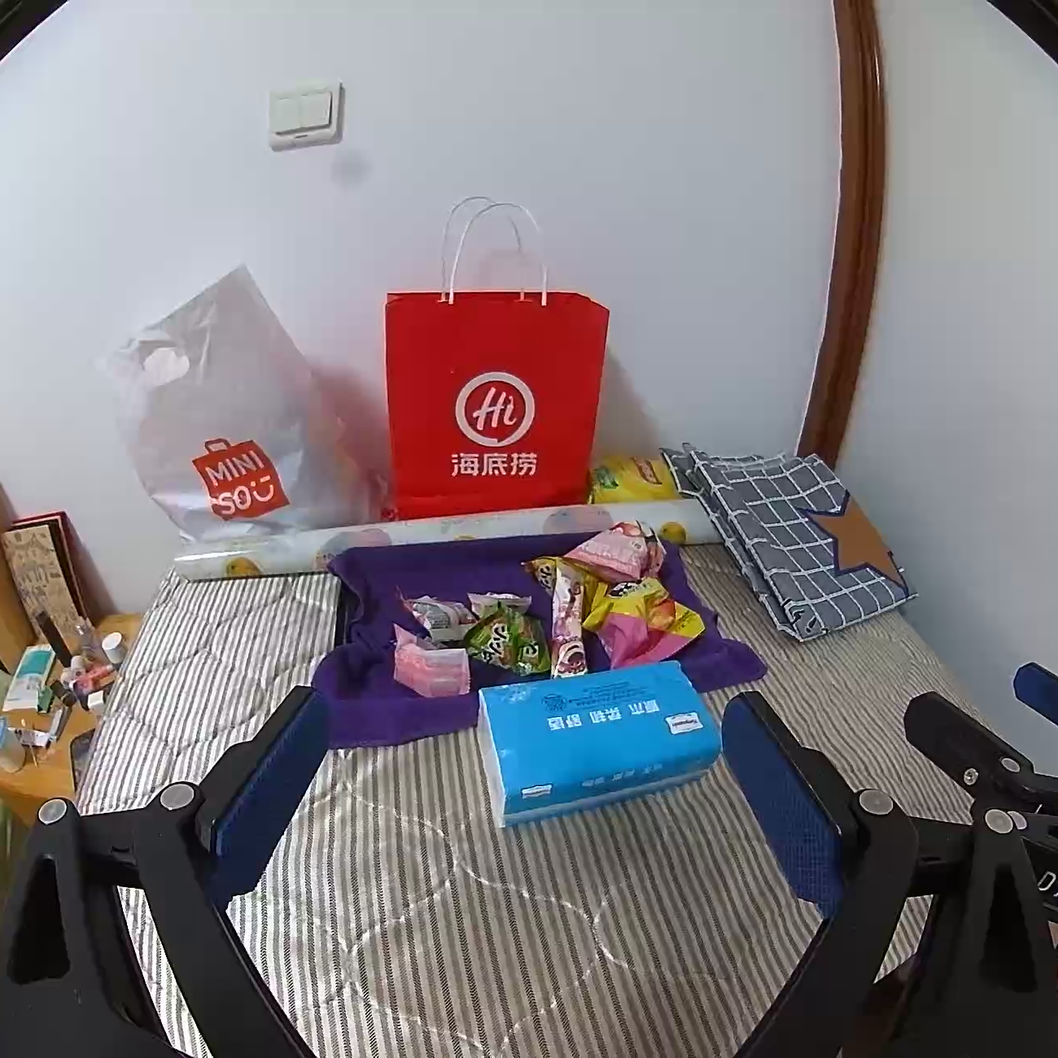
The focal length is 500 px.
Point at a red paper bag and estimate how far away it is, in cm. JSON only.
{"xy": [491, 380], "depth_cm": 49.6}
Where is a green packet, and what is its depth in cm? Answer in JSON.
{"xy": [509, 640], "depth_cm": 40.0}
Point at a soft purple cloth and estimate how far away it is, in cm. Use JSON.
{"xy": [374, 710], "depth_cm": 33.8}
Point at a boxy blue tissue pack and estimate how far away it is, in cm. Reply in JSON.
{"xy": [573, 744], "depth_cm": 29.9}
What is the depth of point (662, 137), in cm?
46.7
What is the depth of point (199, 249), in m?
0.43
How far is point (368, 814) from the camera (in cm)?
30.1
